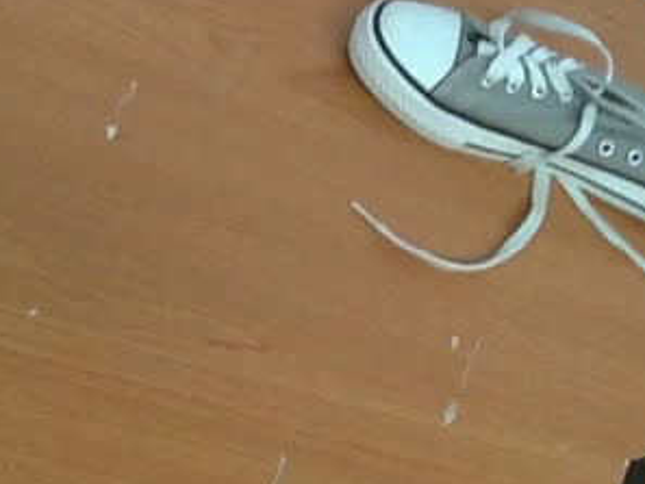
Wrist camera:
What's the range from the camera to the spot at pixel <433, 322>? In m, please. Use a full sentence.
The z-distance from the camera to the spot at pixel <433, 322> is 0.449 m.

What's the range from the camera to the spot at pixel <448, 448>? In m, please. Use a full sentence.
The z-distance from the camera to the spot at pixel <448, 448> is 0.419 m.

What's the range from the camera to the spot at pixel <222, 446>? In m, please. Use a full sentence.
The z-distance from the camera to the spot at pixel <222, 446> is 0.373 m.

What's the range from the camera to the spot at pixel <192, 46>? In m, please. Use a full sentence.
The z-distance from the camera to the spot at pixel <192, 46> is 0.471 m.

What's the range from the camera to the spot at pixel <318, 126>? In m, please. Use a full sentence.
The z-distance from the camera to the spot at pixel <318, 126> is 0.479 m.

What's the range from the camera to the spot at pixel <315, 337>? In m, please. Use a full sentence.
The z-distance from the camera to the spot at pixel <315, 337> is 0.417 m.

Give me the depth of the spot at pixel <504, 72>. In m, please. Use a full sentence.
The spot at pixel <504, 72> is at a depth of 0.485 m.

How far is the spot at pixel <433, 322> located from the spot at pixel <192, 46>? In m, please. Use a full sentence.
The real-world distance between the spot at pixel <433, 322> and the spot at pixel <192, 46> is approximately 0.200 m.

